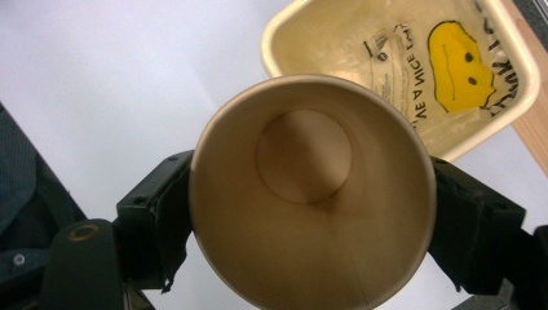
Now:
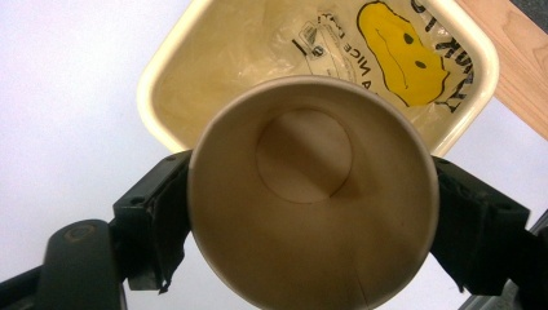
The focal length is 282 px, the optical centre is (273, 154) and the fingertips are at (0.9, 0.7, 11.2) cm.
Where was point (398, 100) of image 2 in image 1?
[441, 109]
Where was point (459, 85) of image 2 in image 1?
[503, 98]
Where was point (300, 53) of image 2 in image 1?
[367, 54]
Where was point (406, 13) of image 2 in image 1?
[476, 33]
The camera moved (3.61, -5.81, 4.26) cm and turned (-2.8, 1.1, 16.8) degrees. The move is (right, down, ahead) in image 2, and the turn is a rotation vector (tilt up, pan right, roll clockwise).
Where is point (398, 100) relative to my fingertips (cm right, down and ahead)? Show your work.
Match in image 1: (441, 109)
Lens distortion: small
With the camera's turn undone = (441, 109) rotated by (2.8, -1.1, -16.8) degrees = (414, 49)
Shift in y = 49 - 100 = -51 px
Pixels from centre = 49 - 154 = -105 px
Depth = (focal length × move down - pixels from centre × move ahead) / shift = (282 × (-5.81) - (-105) × 4.26) / (-51) = (-1638.42 - (-447.3)) / (-51) = -1191.12 / (-51) = 23.4 cm
Right of the camera = (x - centre x) × depth / focal length = (398 - 273) × 23.4 / 282 = 10.4 cm
Down from the camera = (y - centre y) × depth / focal length = (100 - 154) × 23.4 / 282 = -4.5 cm
Offset = (right, down, depth) - fingertips = (10.4, -4.5, 23.4) - (0.9, 0.7, 11.2) = (9.5, -5.2, 12.2) cm
Would the fingertips close on that exact spot? no
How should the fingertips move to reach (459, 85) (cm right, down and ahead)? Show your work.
Match in image 1: (503, 98)
Lens distortion: small
With the camera's turn undone = (503, 98) rotated by (2.8, -1.1, -16.8) degrees = (470, 21)
Shift in y = 21 - 85 = -64 px
Pixels from centre = 21 - 154 = -133 px
Depth = (focal length × move down - pixels from centre × move ahead) / shift = (282 × (-5.81) - (-133) × 4.26) / (-64) = (-1638.42 - (-566.58)) / (-64) = -1071.84 / (-64) = 16.7 cm
Right of the camera = (x - centre x) × depth / focal length = (459 - 273) × 16.7 / 282 = 11.0 cm
Down from the camera = (y - centre y) × depth / focal length = (85 - 154) × 16.7 / 282 = -4.1 cm
Offset = (right, down, depth) - fingertips = (11.0, -4.1, 16.7) - (0.9, 0.7, 11.2) = (10.1, -4.8, 5.5) cm
Would the fingertips close on that exact spot? no
